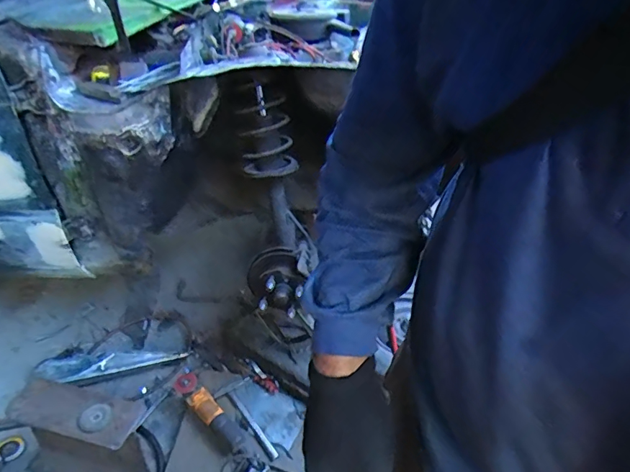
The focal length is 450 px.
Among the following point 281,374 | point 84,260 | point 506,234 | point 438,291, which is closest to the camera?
point 506,234

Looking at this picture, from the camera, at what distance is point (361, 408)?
39.4 cm

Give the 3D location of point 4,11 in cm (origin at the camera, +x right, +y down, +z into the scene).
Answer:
(-66.2, -47.9, 97.0)

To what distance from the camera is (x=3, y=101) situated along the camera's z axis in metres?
0.951

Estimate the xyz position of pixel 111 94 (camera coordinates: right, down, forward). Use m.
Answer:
(-0.476, -0.332, 1.066)

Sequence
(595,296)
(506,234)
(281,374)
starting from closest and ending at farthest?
(595,296) < (506,234) < (281,374)

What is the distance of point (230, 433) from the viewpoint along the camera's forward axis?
4.169ft

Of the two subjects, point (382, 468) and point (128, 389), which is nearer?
point (382, 468)

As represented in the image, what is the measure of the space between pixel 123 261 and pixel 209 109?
48.4 cm

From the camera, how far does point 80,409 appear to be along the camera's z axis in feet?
3.647

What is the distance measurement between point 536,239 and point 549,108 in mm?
71

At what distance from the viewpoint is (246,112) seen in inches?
46.04

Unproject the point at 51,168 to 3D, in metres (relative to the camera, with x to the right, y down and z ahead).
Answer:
(-0.620, -0.158, 1.070)

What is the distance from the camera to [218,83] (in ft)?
3.939

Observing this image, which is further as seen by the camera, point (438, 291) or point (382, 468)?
point (382, 468)

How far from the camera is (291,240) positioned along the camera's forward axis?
1293 mm

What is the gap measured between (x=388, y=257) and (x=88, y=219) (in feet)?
3.362

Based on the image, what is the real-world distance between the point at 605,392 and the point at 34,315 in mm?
1936

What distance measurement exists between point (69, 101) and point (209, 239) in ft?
3.847

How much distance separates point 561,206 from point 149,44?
1.284 metres

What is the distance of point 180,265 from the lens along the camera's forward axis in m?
2.062

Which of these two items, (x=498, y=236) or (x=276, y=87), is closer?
(x=498, y=236)

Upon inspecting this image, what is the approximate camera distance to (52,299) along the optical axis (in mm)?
1855
